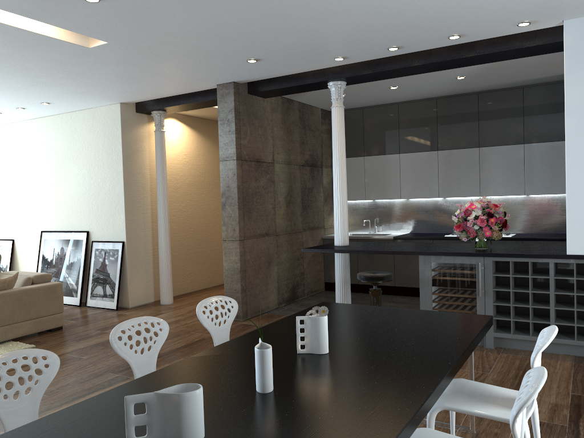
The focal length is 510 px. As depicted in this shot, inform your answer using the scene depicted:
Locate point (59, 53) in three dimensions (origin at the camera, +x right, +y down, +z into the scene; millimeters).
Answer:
(-2264, -1605, 4916)

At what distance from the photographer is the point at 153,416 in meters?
1.60

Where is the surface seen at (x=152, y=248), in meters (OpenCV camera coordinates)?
(-2.16, 0.46, 7.82)

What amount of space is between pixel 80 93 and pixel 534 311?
5985 mm

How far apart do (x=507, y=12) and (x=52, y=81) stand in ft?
16.2

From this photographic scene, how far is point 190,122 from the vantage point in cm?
858

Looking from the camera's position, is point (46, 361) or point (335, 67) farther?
point (335, 67)

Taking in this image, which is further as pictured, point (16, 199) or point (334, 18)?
point (16, 199)

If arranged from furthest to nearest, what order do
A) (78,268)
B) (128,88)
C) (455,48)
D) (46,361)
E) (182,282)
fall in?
(182,282), (78,268), (128,88), (455,48), (46,361)

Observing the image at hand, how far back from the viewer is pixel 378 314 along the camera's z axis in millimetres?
3314

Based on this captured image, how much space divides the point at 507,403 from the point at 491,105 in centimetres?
564

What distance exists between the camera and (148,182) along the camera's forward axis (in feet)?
25.5

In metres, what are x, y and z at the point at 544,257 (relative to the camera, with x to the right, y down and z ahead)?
(2.30, 0.35, 4.59)

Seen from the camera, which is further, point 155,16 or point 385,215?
point 385,215

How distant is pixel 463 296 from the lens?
5.03 m

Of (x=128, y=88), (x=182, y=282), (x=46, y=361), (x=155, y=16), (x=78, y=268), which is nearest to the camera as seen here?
(x=46, y=361)

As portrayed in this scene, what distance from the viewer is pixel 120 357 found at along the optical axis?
5002 millimetres

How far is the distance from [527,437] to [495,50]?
3875 millimetres

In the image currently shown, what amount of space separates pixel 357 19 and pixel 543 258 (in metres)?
2.72

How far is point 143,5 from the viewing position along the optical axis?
150 inches

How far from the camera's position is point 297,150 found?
300 inches

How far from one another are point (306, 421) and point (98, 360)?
12.5 feet

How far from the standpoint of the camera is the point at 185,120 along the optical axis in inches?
334
